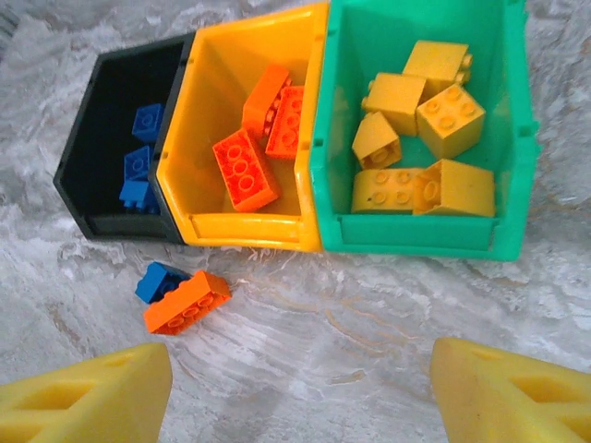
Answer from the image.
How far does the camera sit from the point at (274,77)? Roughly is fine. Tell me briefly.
Roughly 316 mm from the viewpoint.
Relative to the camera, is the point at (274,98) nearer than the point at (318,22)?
No
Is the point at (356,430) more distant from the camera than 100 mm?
Yes
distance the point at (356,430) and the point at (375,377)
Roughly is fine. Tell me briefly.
It's about 36 mm.
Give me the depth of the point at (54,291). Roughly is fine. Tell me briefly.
The camera is 385 mm from the point at (54,291).
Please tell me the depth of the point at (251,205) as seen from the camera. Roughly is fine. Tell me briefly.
It's about 277 mm away.
